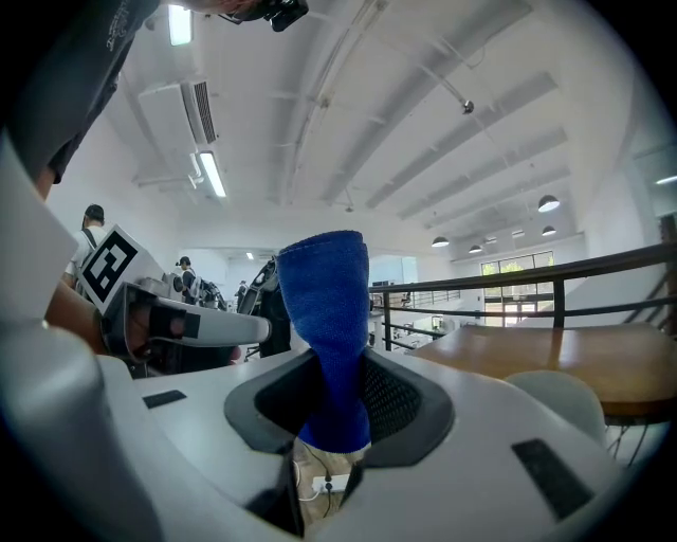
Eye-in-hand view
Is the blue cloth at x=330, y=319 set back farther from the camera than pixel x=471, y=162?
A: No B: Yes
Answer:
A
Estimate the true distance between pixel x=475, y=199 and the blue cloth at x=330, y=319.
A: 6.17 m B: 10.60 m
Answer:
A
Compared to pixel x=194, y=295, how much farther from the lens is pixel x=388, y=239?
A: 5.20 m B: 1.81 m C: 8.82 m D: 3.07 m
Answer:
D
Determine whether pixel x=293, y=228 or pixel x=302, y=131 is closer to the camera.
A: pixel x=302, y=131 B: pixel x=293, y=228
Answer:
A
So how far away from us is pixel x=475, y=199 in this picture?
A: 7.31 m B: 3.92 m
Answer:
B
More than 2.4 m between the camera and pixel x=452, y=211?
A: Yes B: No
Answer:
A
